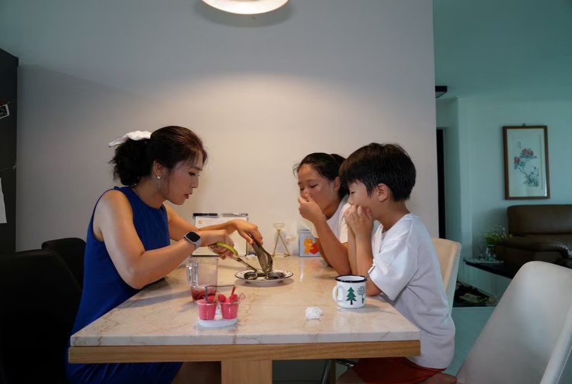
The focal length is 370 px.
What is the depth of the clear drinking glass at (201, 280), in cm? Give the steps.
Edge pixels: (198, 257), (198, 299)
True span ≈ 12.8 cm
Span in the image = 299 − 257 = 42 px
Depth = focal length × true span ÷ span in the image = 370 × 12.8 ÷ 42 = 112.8 cm
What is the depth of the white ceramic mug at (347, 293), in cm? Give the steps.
Edge pixels: (332, 292), (365, 292)
True span ≈ 8.5 cm
Span in the image = 365 − 332 = 33 px
Depth = focal length × true span ÷ span in the image = 370 × 8.5 ÷ 33 = 95.3 cm
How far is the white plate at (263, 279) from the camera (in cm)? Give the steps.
Edge pixels: (234, 275), (292, 275)
True span ≈ 20.1 cm
Span in the image = 292 − 234 = 58 px
Depth = focal length × true span ÷ span in the image = 370 × 20.1 ÷ 58 = 128.2 cm
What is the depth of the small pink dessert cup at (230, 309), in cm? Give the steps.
Edge pixels: (220, 307), (238, 307)
True span ≈ 4.2 cm
Span in the image = 238 − 220 = 18 px
Depth = focal length × true span ÷ span in the image = 370 × 4.2 ÷ 18 = 86.3 cm
